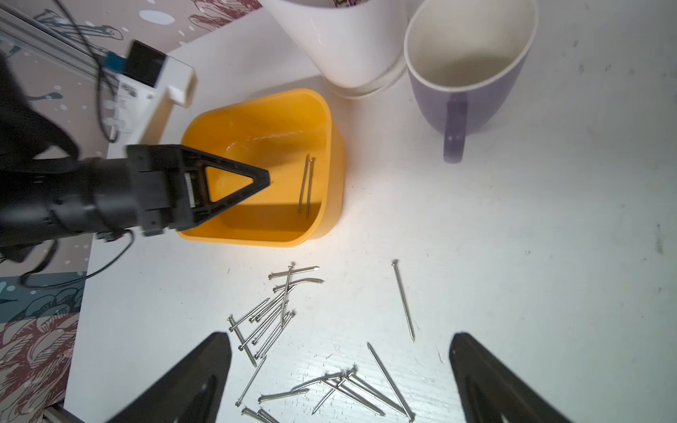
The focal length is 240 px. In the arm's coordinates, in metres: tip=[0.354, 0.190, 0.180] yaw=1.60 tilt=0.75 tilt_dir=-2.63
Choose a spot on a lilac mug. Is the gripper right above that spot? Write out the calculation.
Lilac mug: pixel (469, 40)
Spot straight below the gripper: (405, 289)
Gap right in the image ≈ 0.071 m
Gap up in the image ≈ 0.208 m
Image right, in the arm's axes = (cos(yaw), sin(yaw)) = (cos(1.60), sin(1.60)) = (-0.029, 1.000)
Image up, in the arm's axes = (-sin(yaw), cos(yaw)) = (-1.000, -0.029)
Move = gap right × image right + gap up × image up = 0.071 × (-0.029, 1.000) + 0.208 × (-1.000, -0.029) = (-0.210, 0.065) m
New position = tip + move = (0.354, 0.190) + (-0.210, 0.065) = (0.144, 0.255) m
Distance to move = √((-0.210)² + 0.065²) = 0.220 m
Lined up (within 0.02 m)? 0.220 ≥ 0.02, so no
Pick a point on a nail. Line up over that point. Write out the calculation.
Nail: pixel (238, 403)
Spot straight below the gripper: (405, 289)
Gap right in the image ≈ -0.220 m
Gap up in the image ≈ -0.146 m
Image right, in the arm's axes = (cos(yaw), sin(yaw)) = (cos(1.60), sin(1.60)) = (-0.029, 1.000)
Image up, in the arm's axes = (-sin(yaw), cos(yaw)) = (-1.000, -0.029)
Move = gap right × image right + gap up × image up = -0.220 × (-0.029, 1.000) + (-0.146) × (-1.000, -0.029) = (0.152, -0.216) m
New position = tip + move = (0.354, 0.190) + (0.152, -0.216) = (0.506, -0.026) m
Distance to move = √(0.152² + (-0.216)²) = 0.264 m
Already lined up (within 0.02 m)? 0.264 ≥ 0.02, so no
